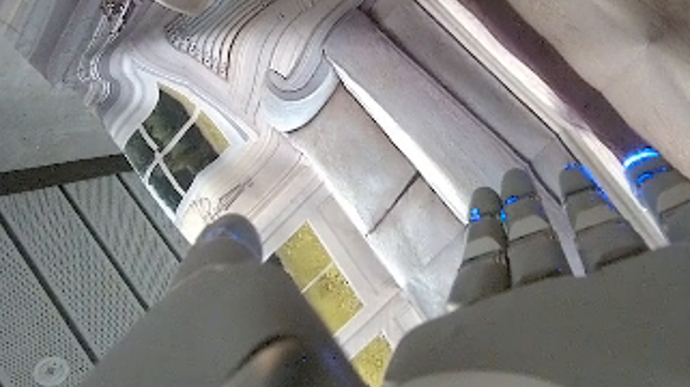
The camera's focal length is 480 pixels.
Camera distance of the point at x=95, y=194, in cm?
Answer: 176.8 cm
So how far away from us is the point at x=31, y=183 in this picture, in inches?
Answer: 65.3 in
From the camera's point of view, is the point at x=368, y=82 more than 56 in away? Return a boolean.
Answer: false
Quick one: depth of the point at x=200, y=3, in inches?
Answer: 29.9 in
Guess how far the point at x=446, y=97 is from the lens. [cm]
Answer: 55.9 cm
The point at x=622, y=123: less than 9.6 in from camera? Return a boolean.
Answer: false
